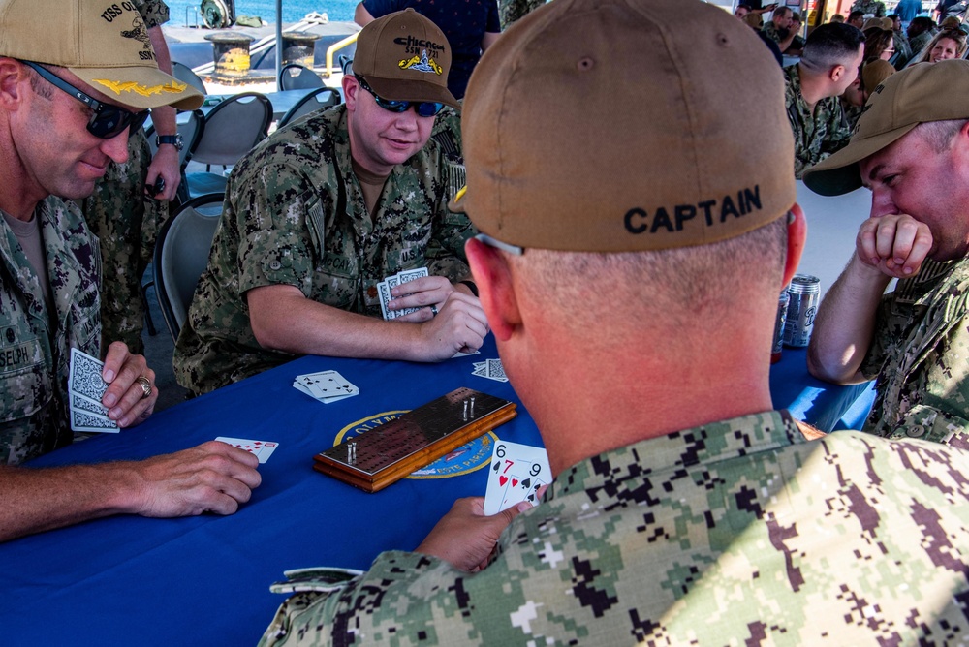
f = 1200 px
Relative to the camera, the tan baseball cap seen at <405, 58> sits at a depth of 6.6 ft.
Looking through the camera, pixel <101, 113> is about 5.4 ft away.
The camera's distance to the black sunglasses seen at <103, 111> comes out to 5.4 ft.
Pixel <667, 540> appears at a camera distance of 3.4 ft.
Pixel <778, 533> is at a depth of 3.4 ft.
The distance between the lens and pixel <849, 303> is 6.1 ft.
